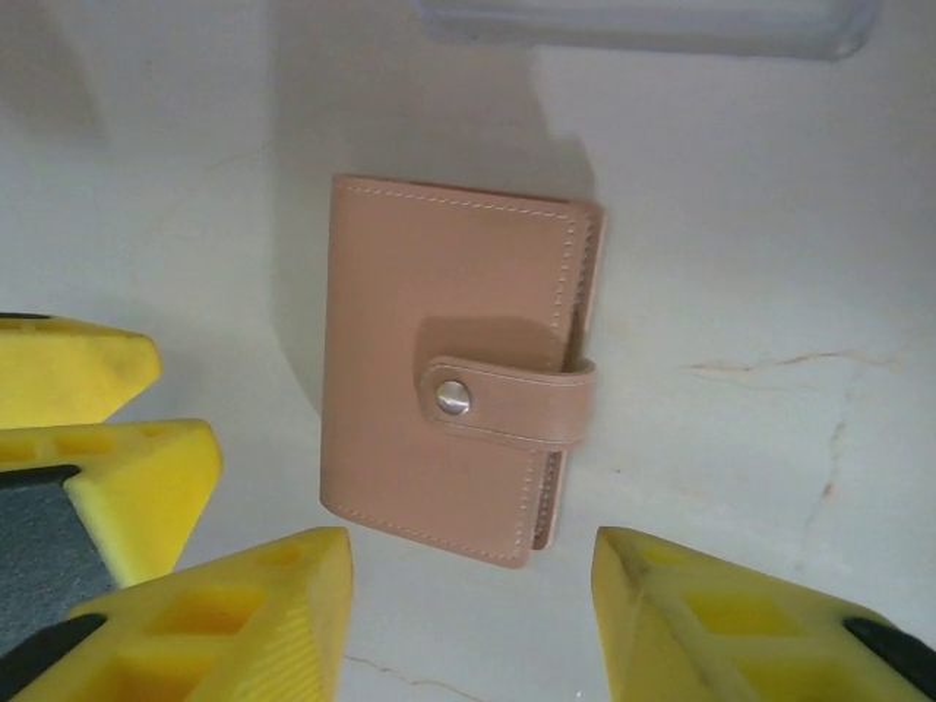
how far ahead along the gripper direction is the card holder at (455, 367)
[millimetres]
63 millimetres.
